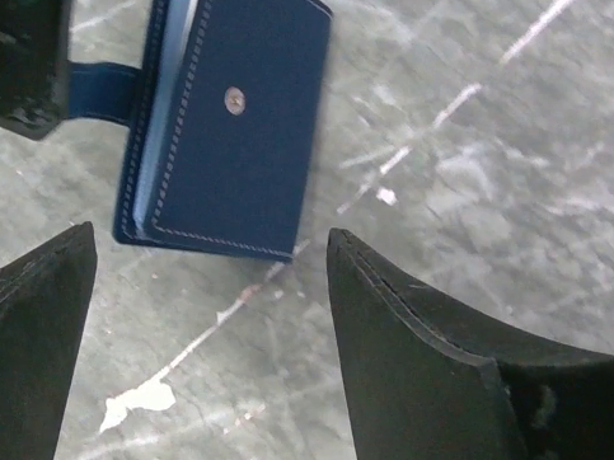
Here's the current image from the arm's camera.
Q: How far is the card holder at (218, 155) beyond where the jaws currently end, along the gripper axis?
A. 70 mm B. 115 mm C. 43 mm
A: C
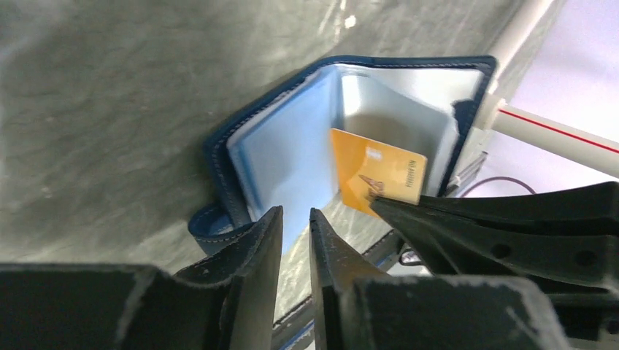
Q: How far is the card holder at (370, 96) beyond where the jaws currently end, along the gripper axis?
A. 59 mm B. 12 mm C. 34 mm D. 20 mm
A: A
